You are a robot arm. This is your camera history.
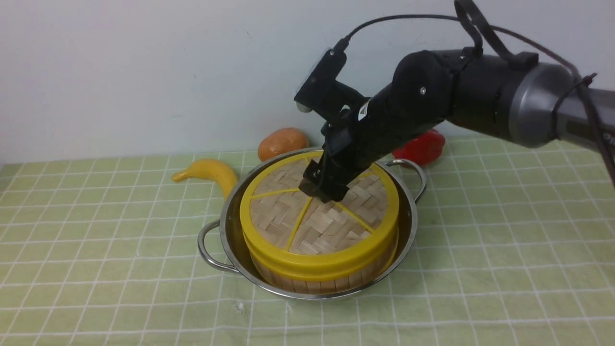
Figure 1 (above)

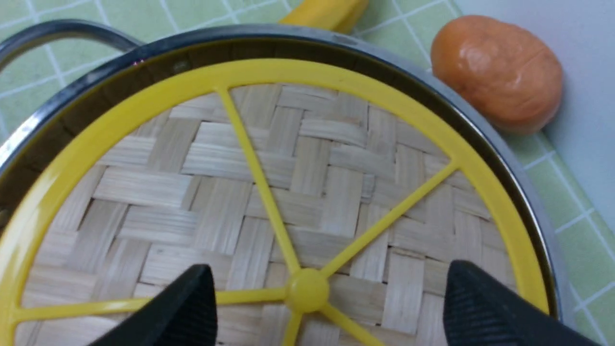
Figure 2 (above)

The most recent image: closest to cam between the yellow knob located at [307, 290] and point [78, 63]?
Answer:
the yellow knob located at [307, 290]
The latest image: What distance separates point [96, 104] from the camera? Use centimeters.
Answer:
roughly 20.1 cm
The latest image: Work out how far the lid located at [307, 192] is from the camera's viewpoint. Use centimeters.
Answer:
roughly 16.8 cm
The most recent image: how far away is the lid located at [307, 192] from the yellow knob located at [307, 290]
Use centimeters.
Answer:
roughly 4.1 cm
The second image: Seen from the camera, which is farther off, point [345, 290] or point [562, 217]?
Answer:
point [562, 217]
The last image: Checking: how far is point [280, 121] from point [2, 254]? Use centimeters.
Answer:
roughly 10.9 cm
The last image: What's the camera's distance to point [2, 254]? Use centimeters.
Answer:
roughly 14.8 cm
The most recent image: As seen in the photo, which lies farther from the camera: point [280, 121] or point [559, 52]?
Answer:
point [559, 52]
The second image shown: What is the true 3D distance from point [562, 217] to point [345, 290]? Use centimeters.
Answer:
roughly 19.4 cm
